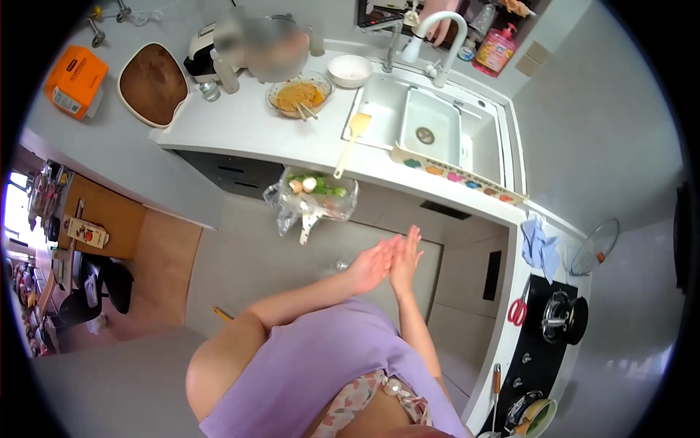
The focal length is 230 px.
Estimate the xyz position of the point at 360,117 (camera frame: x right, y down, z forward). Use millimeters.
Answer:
(37, -386, 666)

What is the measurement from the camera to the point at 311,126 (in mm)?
637

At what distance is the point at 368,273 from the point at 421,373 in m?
0.203

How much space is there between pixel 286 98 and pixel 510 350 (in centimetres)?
113.1

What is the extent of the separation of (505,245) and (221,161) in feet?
3.900

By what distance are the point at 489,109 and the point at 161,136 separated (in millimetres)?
1376

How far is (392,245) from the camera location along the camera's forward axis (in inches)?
18.13

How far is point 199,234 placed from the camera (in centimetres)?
130.3

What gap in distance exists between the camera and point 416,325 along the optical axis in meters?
0.430

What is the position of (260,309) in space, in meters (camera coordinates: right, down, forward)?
(-0.162, 0.136, 0.373)

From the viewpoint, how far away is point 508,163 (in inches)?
26.49

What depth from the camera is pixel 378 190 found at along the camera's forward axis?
1.223 metres

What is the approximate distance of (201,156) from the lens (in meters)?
0.757

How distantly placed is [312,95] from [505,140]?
0.767 meters

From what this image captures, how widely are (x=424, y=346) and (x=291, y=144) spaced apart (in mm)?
655

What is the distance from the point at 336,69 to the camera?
645mm

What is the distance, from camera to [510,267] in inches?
24.34

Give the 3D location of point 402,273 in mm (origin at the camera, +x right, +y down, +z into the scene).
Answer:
(112, 82, 460)
